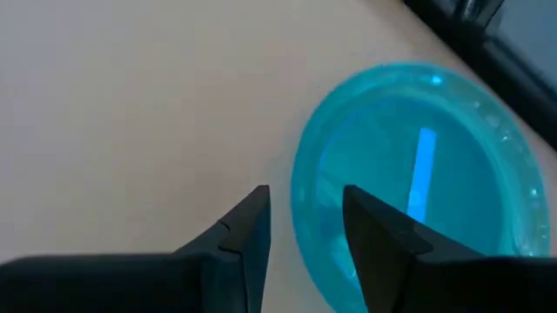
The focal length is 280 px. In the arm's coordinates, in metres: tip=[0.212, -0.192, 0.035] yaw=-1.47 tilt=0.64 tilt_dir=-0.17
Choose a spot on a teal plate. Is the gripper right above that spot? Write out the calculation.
Teal plate: pixel (411, 136)
Spot straight below the gripper: (283, 211)
Offset right in the image: about 0.078 m
Offset up in the image: about 0.045 m
Image right, in the arm's axes = (cos(yaw), sin(yaw)) = (cos(-1.47), sin(-1.47)) = (0.101, -0.995)
Image up, in the arm's axes = (-sin(yaw), cos(yaw)) = (0.995, 0.101)
Move = offset right * image right + offset up * image up = 0.078 * (0.101, -0.995) + 0.045 * (0.995, 0.101) = (0.053, -0.073) m
Target = tip + move = (0.212, -0.192) + (0.053, -0.073) = (0.265, -0.265) m
Distance to move = sqrt(0.053^2 + (-0.073)^2) = 0.090 m
Lined up (within 0.02 m)? 0.090 >= 0.02, so no
